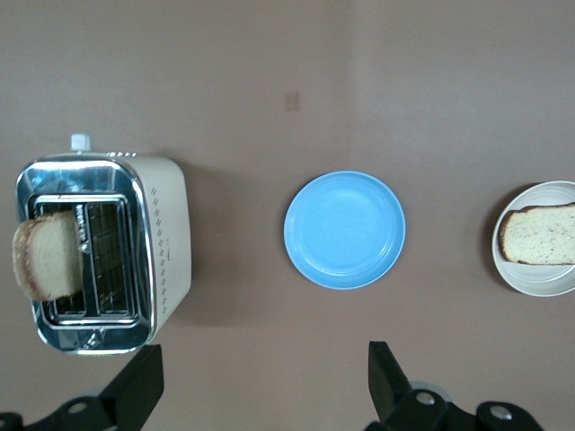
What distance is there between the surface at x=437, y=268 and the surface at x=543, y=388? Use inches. About 12.5 in.
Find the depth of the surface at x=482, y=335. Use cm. About 62.7 cm.
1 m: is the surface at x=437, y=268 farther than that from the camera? Nope.
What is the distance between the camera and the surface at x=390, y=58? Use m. About 0.546 m.
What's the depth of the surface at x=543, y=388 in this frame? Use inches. About 25.4 in.
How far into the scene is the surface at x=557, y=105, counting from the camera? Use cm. About 55.9 cm.
